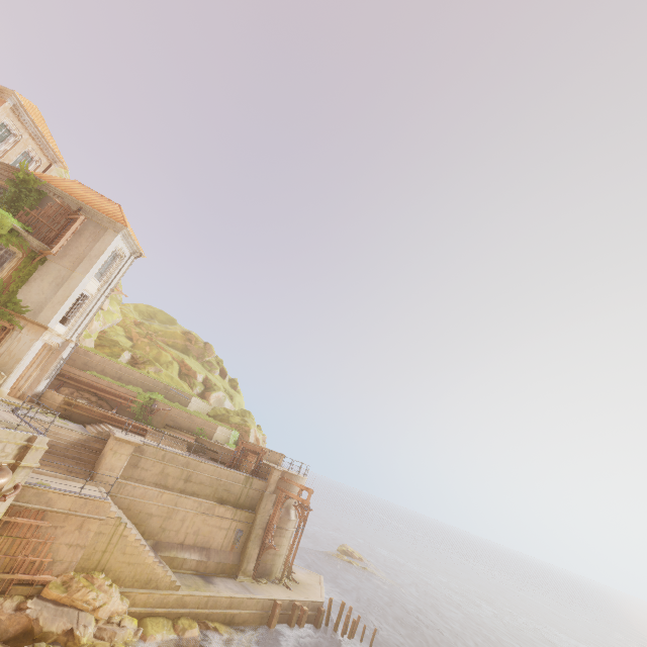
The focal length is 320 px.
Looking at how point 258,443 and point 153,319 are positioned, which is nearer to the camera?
point 258,443

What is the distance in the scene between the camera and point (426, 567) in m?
70.9

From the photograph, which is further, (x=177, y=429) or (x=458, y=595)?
(x=458, y=595)

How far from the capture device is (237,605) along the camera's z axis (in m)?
18.9

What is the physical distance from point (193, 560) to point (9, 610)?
918cm

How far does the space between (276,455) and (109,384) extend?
51.2 feet

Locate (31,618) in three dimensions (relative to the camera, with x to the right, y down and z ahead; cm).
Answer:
(-1116, 1128, 1238)

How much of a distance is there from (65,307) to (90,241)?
4.94 metres

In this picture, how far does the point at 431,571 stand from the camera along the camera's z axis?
68375mm

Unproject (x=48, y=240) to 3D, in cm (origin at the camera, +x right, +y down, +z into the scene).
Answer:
(-1799, -545, 2112)

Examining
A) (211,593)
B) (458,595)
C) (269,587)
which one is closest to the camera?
(211,593)

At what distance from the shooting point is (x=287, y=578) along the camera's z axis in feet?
80.7

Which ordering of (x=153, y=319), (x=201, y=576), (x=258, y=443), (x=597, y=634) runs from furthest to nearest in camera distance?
(x=597, y=634)
(x=153, y=319)
(x=258, y=443)
(x=201, y=576)

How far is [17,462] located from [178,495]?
9369 millimetres

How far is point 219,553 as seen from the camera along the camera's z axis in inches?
832

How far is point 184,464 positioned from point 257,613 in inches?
390

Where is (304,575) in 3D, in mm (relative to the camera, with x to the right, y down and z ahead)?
(-1565, 21112, 27078)

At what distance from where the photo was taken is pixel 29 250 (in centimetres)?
2044

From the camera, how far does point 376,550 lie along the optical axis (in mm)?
68500

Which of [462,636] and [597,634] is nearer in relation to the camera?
[462,636]

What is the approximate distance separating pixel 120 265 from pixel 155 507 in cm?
1748

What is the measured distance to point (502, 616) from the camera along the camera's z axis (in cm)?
5288

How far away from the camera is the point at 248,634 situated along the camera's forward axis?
757 inches
